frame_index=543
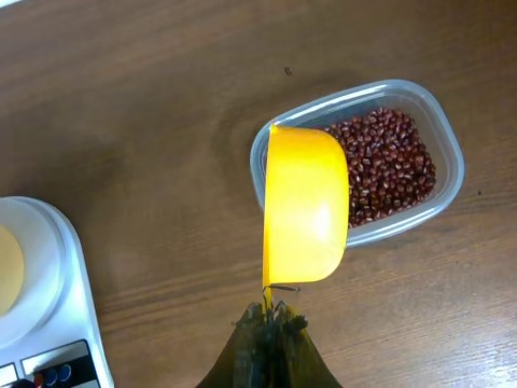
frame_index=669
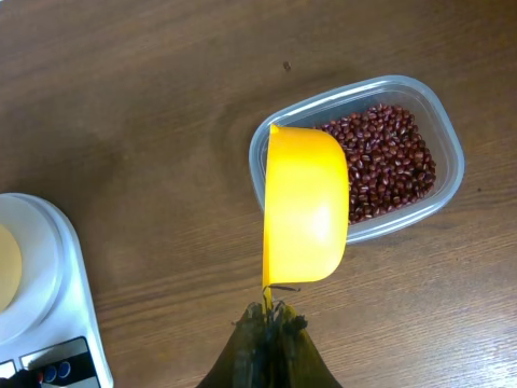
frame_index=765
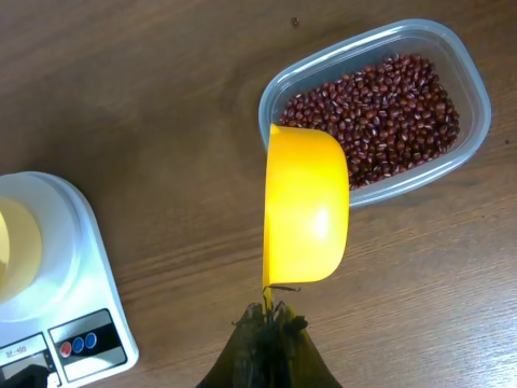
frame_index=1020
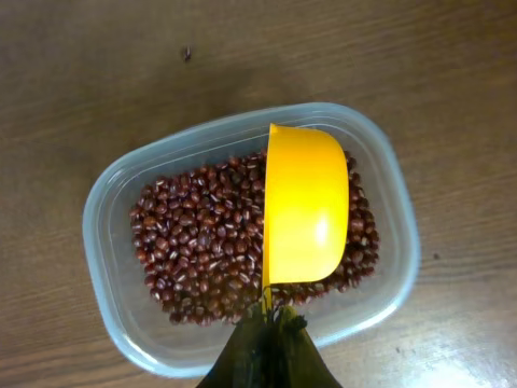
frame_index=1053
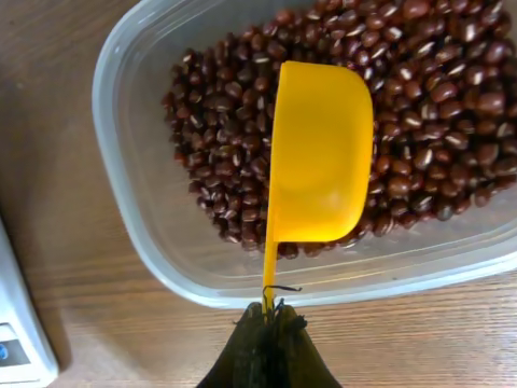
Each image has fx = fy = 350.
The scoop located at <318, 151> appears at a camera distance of 103 millimetres.
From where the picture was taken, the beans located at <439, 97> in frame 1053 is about 119 millimetres away.
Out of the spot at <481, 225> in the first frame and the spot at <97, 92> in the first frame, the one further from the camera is the spot at <97, 92> in the first frame.
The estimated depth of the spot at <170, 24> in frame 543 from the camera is 415 millimetres.
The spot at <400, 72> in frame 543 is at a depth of 360 millimetres.
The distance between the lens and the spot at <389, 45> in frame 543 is 368 millimetres.
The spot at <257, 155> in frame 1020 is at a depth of 203 millimetres.
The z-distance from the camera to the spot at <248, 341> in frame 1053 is 71 millimetres.
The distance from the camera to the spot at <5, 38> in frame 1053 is 260 millimetres.
